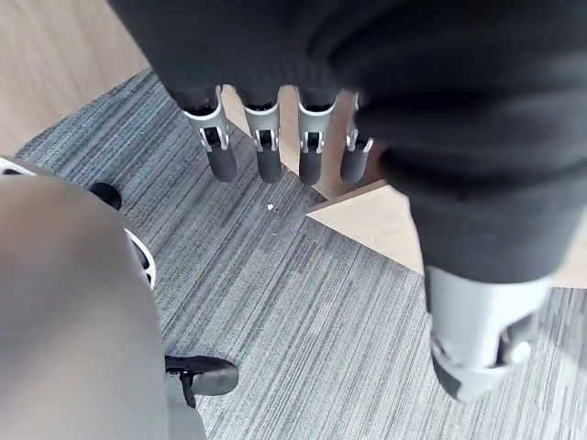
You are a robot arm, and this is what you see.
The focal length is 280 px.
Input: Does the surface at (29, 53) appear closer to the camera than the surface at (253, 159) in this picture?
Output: yes
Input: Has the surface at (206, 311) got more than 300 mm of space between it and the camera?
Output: yes
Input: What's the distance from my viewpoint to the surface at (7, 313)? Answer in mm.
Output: 126 mm, roughly.
